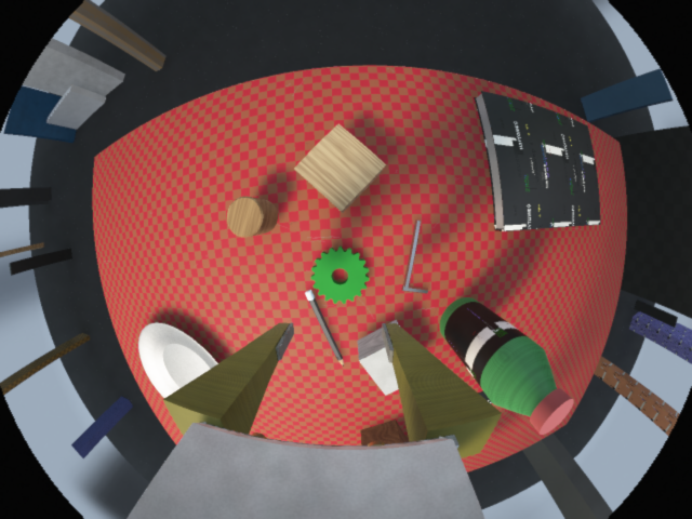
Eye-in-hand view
The planar move that aligns the end effector with the plate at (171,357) is 9.8 inches to the left and 4.2 inches down.
The distance from the fingertips to the hex key is 4.0 inches.
In the left-right direction, the pencil is displaced from the claw by 0.7 inches to the left.
With respect to the fingers, the bottle is located on the right.
To land the fingertips on the block at (377,361), translate the gripper 1.4 inches to the right, 2.0 inches down and 1.3 inches forward.
In the left-right direction, the cylinder is displaced from the claw by 2.8 inches to the left.
The alignment correction needed for the gear in the end effector's frame is 0.1 inches to the right and 1.4 inches up.
From the fingertips, the distance to the block at (340,168) comes to 4.6 inches.
